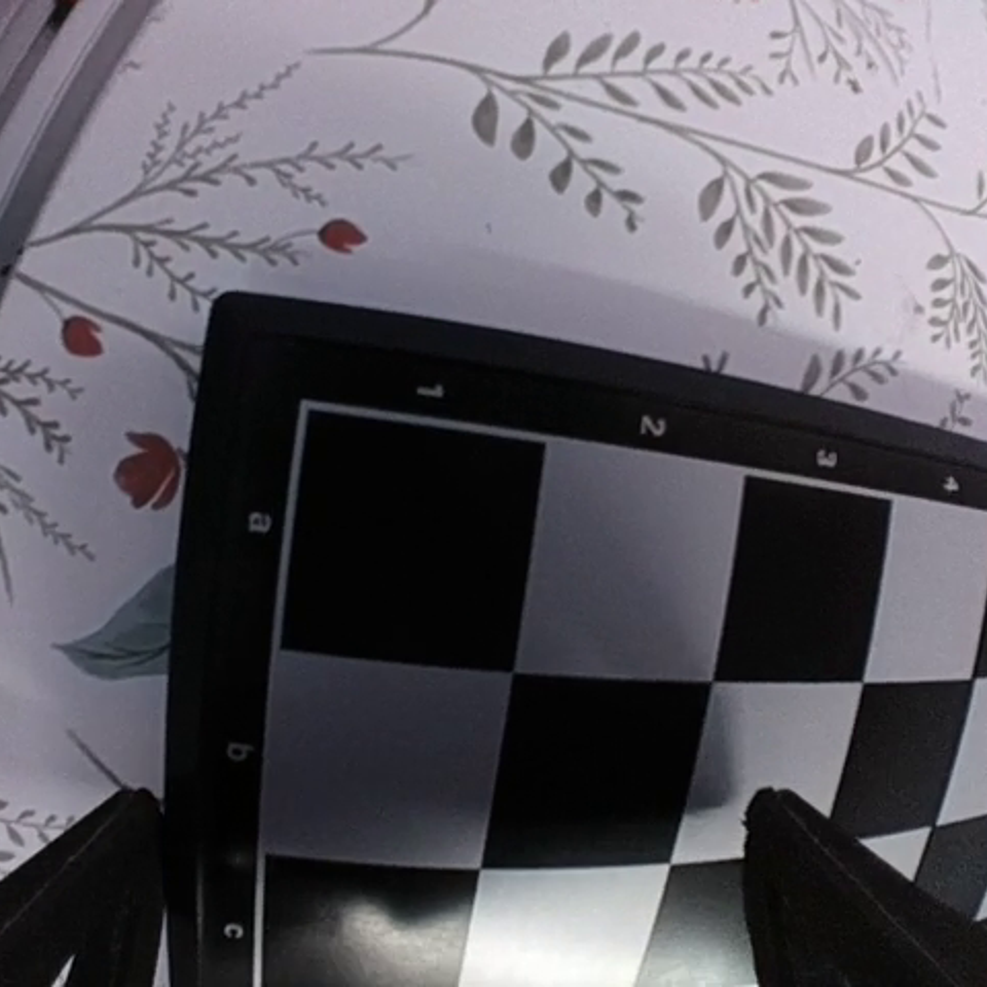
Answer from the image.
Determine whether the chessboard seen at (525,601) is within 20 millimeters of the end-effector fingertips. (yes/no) no
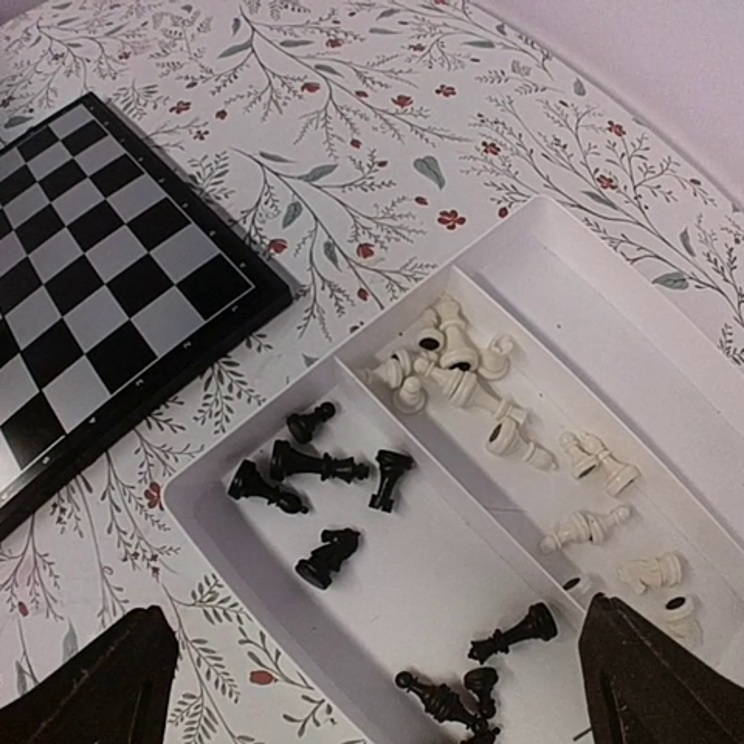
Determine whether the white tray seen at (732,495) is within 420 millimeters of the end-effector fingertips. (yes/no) yes
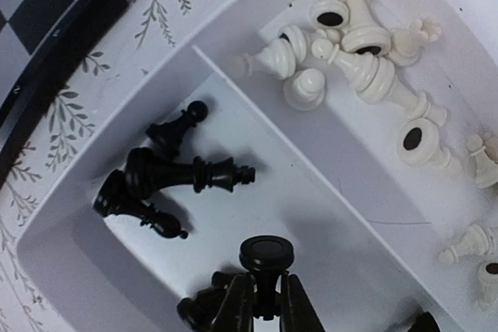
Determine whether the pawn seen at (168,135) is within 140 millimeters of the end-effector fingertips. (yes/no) yes
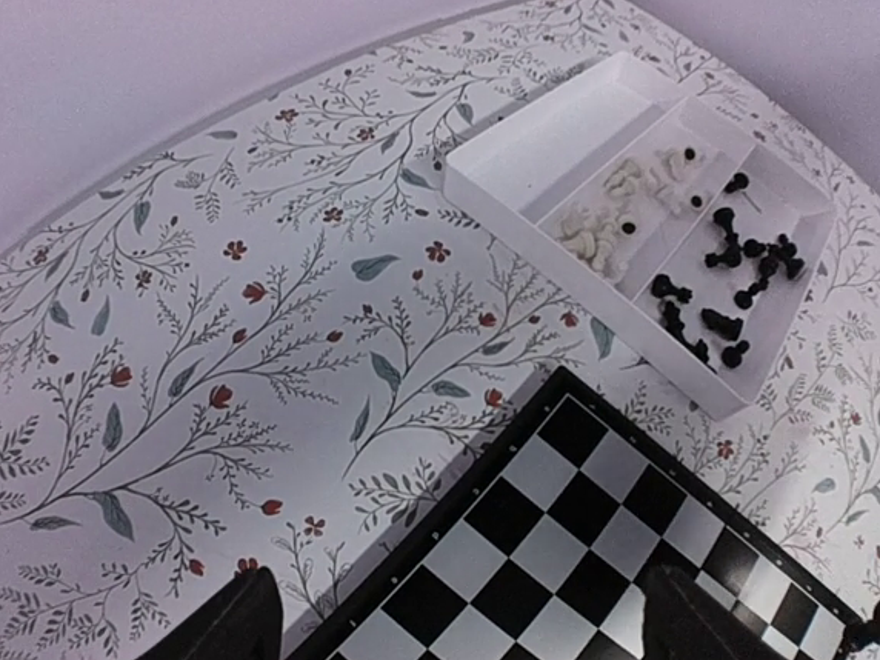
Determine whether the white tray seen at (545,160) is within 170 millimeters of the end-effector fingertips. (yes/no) no
